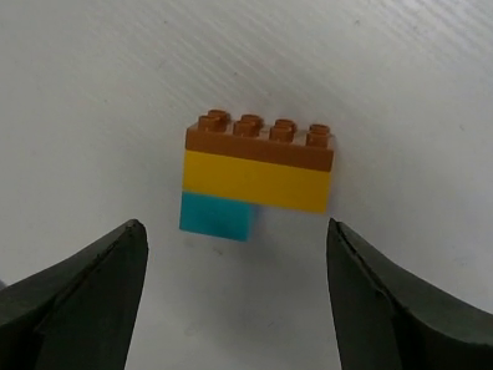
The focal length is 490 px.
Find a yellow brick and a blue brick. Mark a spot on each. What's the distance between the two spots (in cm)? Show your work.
Yellow brick: at (247, 181), depth ~ 21.1 cm
Blue brick: at (211, 216), depth ~ 21.9 cm
Offset across the image ~ 2.3 cm
Depth offset = 21.9 - 21.1 = 0.8 cm
Distance = sqrt(offset across the image**2 + depth offset**2) = sqrt(2.3**2 + 0.8**2) = 2.4 cm
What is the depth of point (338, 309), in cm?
12.8
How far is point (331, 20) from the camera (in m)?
0.22
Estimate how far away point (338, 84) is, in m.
0.22
